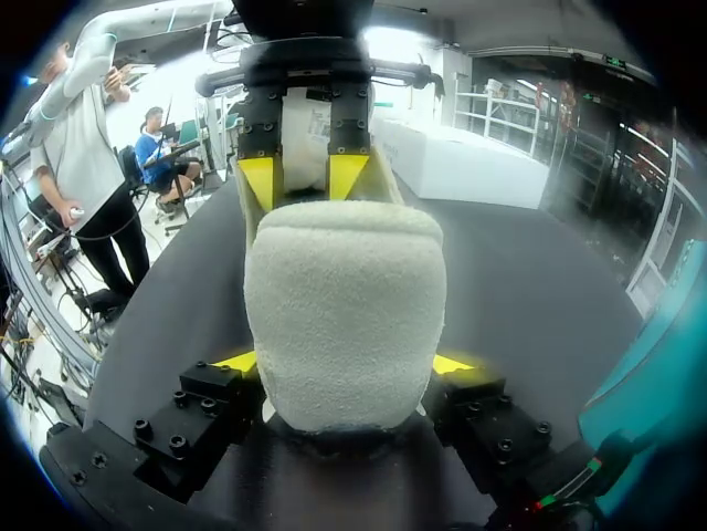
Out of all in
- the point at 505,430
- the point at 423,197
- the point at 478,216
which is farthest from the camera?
the point at 423,197

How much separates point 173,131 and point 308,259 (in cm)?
412.0

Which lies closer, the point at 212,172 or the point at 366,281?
the point at 366,281

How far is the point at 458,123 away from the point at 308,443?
5.391 meters

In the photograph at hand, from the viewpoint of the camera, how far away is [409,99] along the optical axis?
350.0 cm

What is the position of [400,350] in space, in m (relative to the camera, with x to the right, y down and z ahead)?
(0.017, 0.026, 0.070)

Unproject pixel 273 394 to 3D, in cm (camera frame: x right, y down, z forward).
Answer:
(-2.8, 4.7, 7.6)

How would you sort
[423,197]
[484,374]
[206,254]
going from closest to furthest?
[484,374], [206,254], [423,197]

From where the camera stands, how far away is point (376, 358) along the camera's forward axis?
2.74 inches

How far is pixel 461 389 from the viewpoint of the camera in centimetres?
6.7

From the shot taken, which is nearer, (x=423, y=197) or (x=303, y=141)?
(x=303, y=141)

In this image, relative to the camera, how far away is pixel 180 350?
0.138m

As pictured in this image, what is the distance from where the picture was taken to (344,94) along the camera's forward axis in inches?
4.28

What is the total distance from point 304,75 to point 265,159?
60 millimetres

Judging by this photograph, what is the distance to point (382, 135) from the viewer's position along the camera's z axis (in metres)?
0.508

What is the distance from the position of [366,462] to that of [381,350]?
8.0 centimetres

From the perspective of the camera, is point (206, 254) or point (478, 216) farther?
point (478, 216)

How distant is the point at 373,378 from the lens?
0.071 m

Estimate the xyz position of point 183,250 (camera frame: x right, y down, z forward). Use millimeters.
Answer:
(-204, -23, 242)

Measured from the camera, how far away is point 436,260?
0.066 meters

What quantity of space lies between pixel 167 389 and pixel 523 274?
1.124 feet

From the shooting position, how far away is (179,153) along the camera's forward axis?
1407mm

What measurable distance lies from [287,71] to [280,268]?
4.67 inches
